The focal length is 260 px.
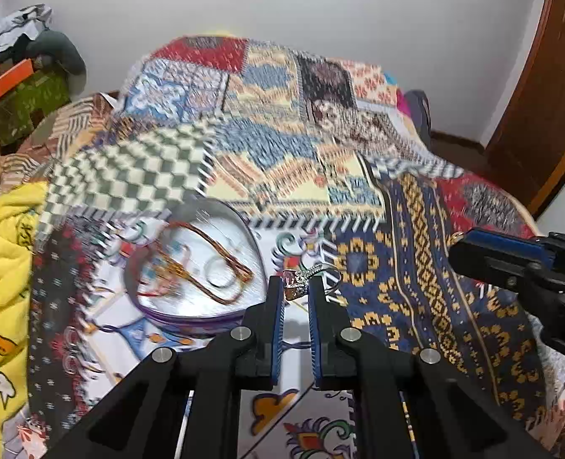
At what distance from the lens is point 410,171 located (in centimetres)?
28.3

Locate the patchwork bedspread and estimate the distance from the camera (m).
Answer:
(401,277), 0.219 m

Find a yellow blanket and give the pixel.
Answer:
[0,284]

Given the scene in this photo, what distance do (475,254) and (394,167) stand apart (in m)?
0.230

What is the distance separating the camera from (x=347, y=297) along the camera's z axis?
0.653 ft

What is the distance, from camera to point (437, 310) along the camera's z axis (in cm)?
19.5

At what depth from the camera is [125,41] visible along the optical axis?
3.065 ft

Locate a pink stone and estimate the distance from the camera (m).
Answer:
[293, 283], 0.200 m

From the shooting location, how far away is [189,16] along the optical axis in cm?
92.2

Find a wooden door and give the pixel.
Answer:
[560,87]

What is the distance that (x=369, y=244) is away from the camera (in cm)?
22.1

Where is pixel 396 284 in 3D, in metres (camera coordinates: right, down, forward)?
(0.103, 0.051, 0.214)

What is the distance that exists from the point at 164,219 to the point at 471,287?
0.301 m

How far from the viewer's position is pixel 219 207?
197mm

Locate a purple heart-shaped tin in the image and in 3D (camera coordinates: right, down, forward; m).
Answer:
[195, 319], at (-0.052, 0.054, 0.141)

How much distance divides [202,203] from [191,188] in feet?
0.153

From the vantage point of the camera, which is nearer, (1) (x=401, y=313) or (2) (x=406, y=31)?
(1) (x=401, y=313)

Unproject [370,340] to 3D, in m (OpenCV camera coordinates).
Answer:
(0.028, 0.036, 0.075)

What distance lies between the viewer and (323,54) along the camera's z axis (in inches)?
46.45

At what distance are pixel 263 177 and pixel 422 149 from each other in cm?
44.2

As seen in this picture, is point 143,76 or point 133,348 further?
point 143,76

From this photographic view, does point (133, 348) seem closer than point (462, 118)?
Yes
